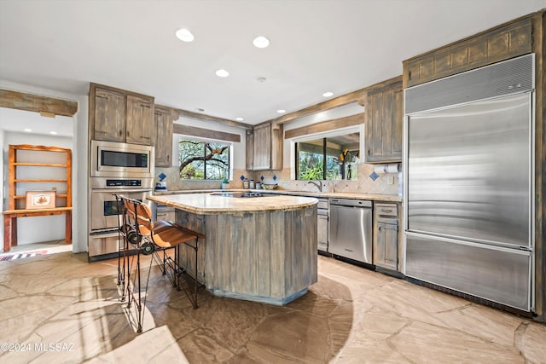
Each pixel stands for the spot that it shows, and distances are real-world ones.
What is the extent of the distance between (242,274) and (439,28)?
2.81 m

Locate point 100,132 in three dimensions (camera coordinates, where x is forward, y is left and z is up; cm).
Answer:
(337, 243, 70)

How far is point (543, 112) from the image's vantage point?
1.94 metres

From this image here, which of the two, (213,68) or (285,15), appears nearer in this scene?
(285,15)

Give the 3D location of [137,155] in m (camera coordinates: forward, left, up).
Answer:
(3.69, 2.08, 0.41)

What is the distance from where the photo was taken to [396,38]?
7.45ft

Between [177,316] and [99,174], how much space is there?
8.14 feet

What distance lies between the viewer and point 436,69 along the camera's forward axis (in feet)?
8.18

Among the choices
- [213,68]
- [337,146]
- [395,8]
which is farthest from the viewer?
[337,146]

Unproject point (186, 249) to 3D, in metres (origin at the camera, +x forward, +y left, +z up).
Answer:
(2.75, 0.99, -0.77)

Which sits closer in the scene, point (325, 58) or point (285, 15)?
point (285, 15)

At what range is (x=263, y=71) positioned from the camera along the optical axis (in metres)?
2.94

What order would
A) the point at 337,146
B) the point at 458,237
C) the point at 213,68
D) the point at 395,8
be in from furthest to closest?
1. the point at 337,146
2. the point at 213,68
3. the point at 458,237
4. the point at 395,8

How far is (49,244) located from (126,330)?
14.4ft

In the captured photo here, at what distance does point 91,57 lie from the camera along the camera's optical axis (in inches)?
102

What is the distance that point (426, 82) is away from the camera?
2561 mm

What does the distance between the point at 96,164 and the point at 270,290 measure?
297 centimetres

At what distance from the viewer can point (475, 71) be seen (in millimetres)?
2242

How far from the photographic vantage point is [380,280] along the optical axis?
2.79 meters

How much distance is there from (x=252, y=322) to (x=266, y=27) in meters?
2.48

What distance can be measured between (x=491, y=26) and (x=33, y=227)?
7826 millimetres

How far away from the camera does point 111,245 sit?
11.6ft

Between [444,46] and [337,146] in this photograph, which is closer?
[444,46]
